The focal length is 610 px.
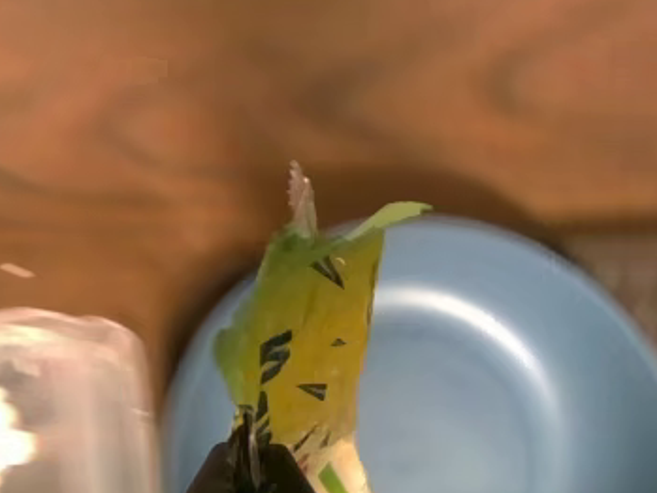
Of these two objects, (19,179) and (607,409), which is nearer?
(607,409)

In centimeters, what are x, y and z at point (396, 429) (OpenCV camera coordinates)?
(3.0, 8.4, 28.5)

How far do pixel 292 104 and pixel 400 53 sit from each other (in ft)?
0.20

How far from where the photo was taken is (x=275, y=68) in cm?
31.9

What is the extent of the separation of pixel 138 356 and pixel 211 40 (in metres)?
0.17

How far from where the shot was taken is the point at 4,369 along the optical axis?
0.906 feet

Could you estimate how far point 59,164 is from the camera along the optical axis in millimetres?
304

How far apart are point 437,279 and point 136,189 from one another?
0.506 ft

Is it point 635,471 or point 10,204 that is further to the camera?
point 10,204

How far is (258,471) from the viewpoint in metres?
0.08

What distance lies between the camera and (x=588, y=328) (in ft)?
0.86

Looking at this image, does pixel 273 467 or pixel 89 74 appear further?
pixel 89 74

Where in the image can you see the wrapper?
(309, 343)

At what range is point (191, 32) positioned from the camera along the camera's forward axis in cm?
32.1

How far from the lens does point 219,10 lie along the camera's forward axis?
0.32 metres

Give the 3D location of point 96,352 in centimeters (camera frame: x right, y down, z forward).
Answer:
(-11.1, 5.1, 27.9)

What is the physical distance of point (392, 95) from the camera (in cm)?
32.0

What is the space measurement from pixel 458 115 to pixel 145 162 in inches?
6.30
